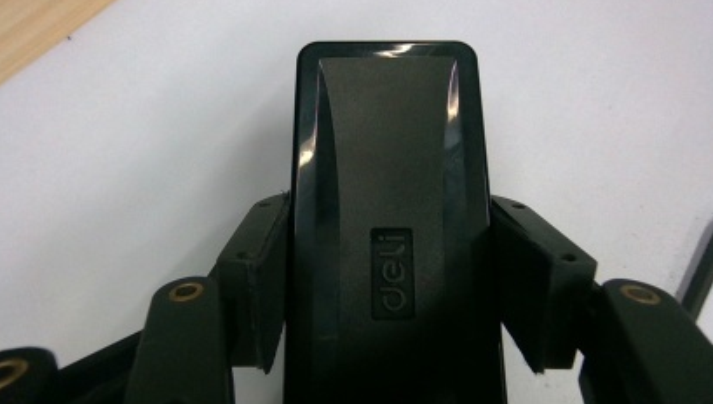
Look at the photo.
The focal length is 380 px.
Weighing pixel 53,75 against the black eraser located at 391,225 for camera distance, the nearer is the black eraser located at 391,225.
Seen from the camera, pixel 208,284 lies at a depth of seven centimetres.
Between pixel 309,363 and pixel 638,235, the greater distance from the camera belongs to pixel 638,235.
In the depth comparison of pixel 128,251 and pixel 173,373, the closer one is pixel 173,373.
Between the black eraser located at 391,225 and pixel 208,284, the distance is four centimetres.
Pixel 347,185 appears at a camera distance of eight centimetres.
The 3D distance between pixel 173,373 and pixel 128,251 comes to ten centimetres.
